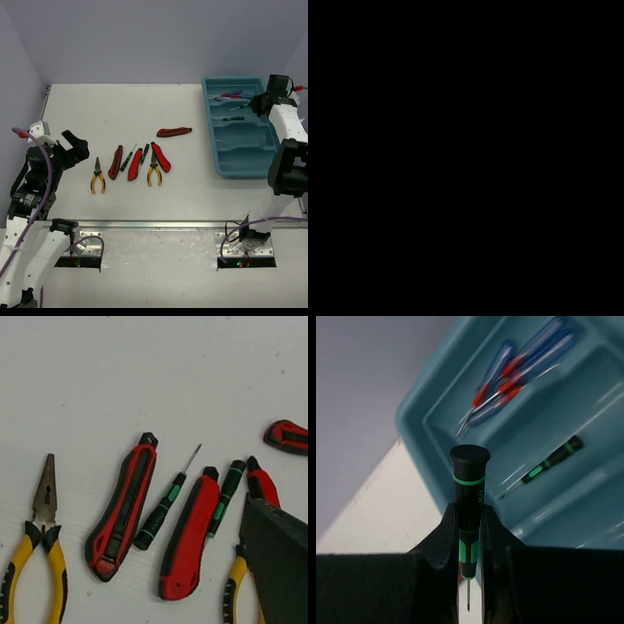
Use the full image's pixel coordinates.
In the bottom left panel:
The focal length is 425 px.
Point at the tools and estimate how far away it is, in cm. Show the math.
Location: (124, 509)
Opposite edges: (94, 574), (155, 439)
Apparent span = sqrt((155 - 94)^2 + (574 - 439)^2) = 148 px
Actual span ≈ 15.2 cm
Depth = focal length * actual span / apparent span = 425 * 15.2 / 148 = 43.6 cm
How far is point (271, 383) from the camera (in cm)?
56.3
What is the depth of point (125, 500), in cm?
40.9
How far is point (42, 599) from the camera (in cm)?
37.0
